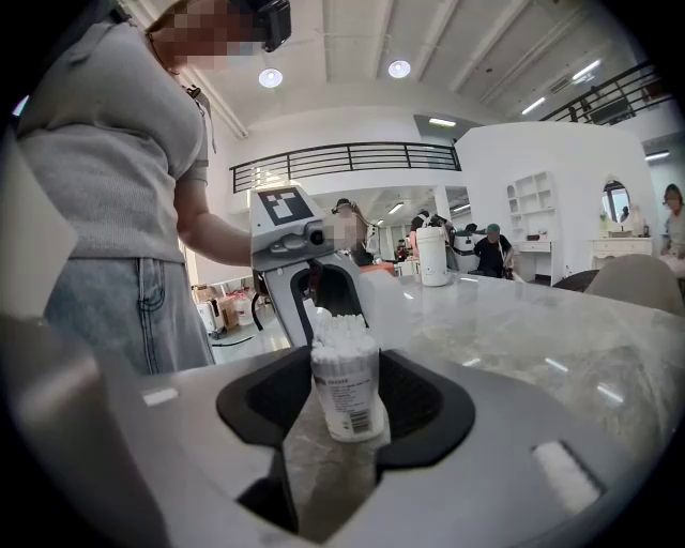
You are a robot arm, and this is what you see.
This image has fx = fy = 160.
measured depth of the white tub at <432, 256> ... 44 centimeters
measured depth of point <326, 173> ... 338 centimeters
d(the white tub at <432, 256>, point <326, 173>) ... 370 centimeters
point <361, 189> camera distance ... 354 centimeters
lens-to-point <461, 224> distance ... 582 centimeters
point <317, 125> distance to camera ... 335 centimeters
